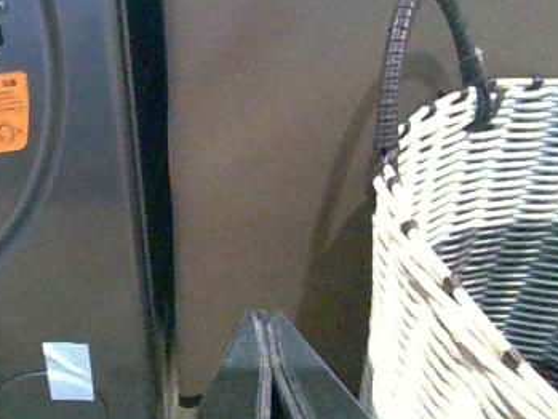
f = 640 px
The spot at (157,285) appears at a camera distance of 22.1 inches.
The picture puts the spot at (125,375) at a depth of 23.0 inches.
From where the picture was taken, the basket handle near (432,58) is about 18.2 inches away.
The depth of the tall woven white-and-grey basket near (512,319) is 23.3 inches.
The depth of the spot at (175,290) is 22.8 inches.
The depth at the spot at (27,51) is 16.1 inches.
